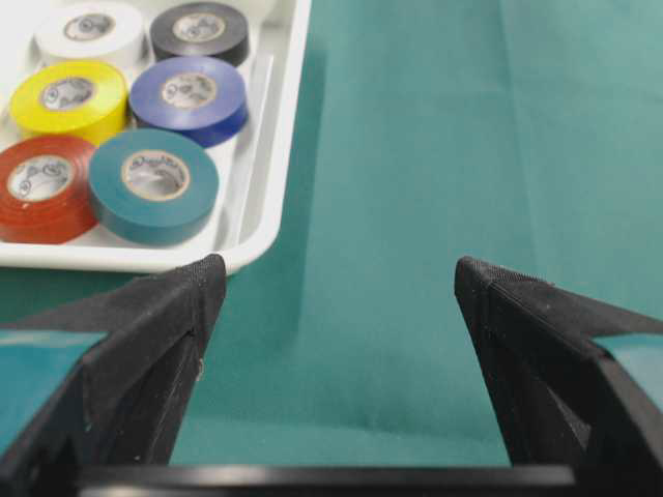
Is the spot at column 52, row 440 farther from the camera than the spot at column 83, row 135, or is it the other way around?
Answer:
spot at column 83, row 135
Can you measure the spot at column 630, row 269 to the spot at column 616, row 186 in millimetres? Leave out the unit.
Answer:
65
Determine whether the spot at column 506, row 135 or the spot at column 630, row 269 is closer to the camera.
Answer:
spot at column 630, row 269
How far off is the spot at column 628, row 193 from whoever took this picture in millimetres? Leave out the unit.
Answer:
402
